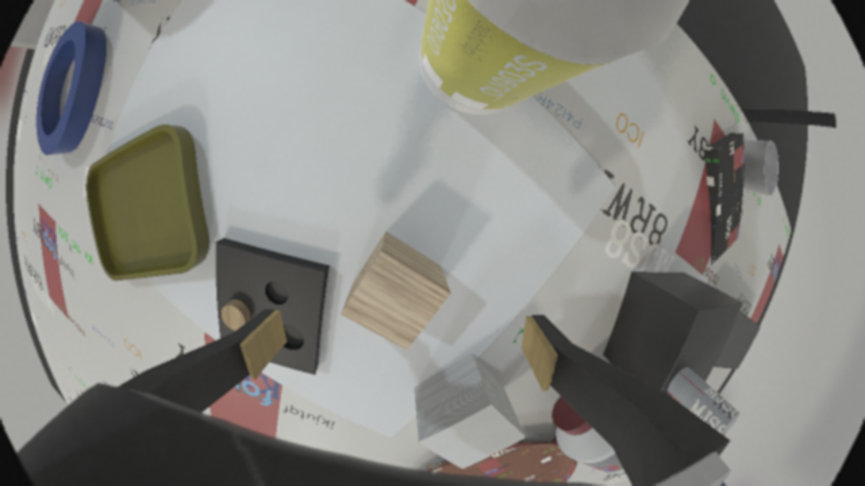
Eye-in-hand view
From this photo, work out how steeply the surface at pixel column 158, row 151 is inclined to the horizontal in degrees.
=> 0
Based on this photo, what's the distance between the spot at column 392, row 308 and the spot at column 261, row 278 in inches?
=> 2.8
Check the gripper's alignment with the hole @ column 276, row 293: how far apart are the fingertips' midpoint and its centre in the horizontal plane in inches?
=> 2.5
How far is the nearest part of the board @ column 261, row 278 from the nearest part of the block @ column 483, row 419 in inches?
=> 2.3
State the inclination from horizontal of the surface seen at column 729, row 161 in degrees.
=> 8
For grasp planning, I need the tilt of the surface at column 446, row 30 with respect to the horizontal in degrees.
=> 90
